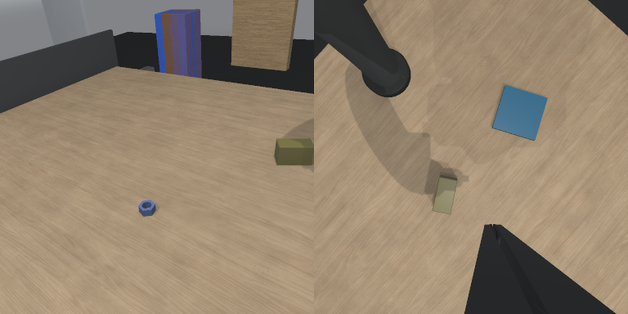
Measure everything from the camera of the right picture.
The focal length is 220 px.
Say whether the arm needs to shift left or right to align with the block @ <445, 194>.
left
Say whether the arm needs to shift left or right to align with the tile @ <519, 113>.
right
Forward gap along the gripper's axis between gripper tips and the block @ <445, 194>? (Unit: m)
0.243m
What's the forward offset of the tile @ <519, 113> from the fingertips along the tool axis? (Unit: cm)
27.9cm
